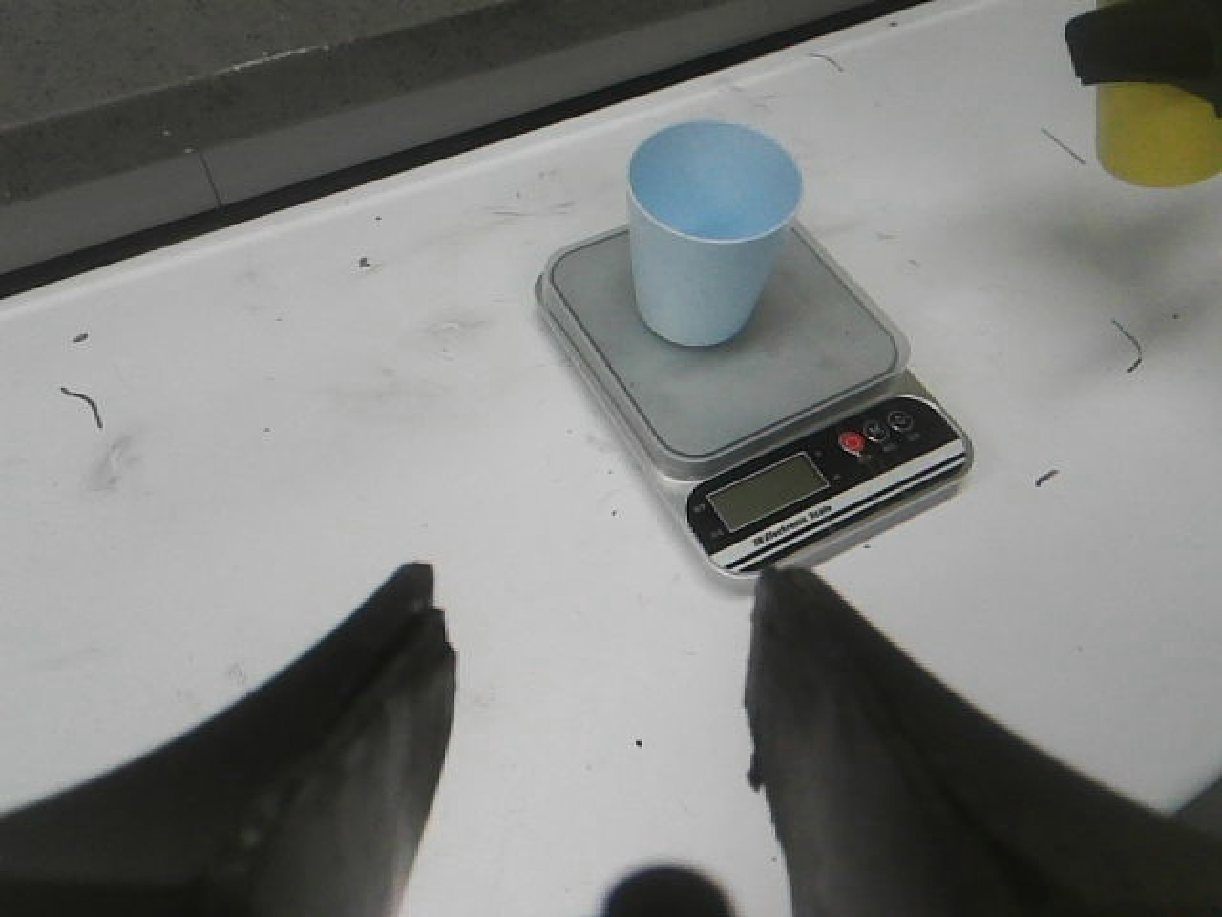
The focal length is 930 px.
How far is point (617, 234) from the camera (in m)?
0.487
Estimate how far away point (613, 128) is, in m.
0.599
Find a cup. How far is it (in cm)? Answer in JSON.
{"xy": [715, 186], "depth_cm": 43.0}
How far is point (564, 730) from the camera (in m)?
0.377
